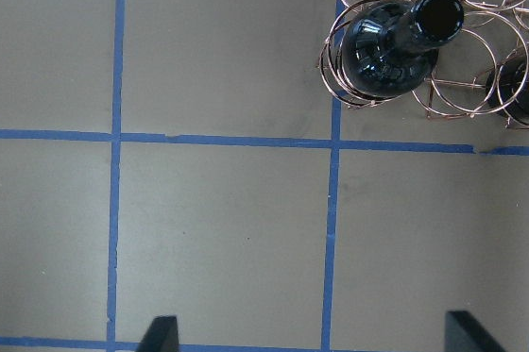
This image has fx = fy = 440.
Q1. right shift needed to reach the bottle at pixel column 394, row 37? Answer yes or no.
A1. yes

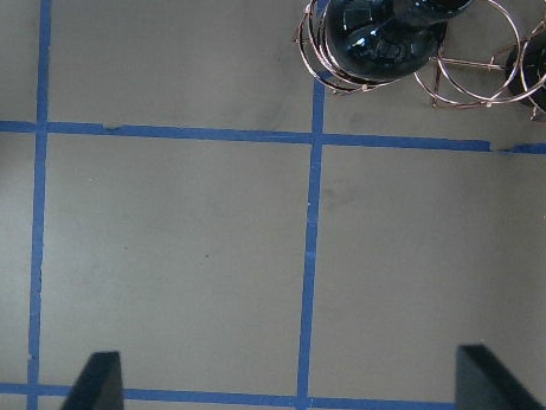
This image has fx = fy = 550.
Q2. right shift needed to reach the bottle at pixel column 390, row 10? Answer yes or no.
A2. yes

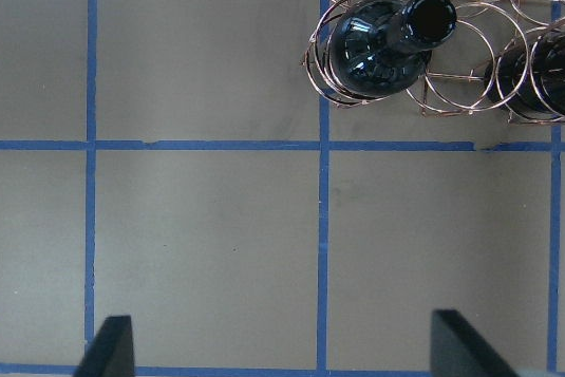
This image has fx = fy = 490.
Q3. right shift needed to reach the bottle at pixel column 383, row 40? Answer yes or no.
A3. yes

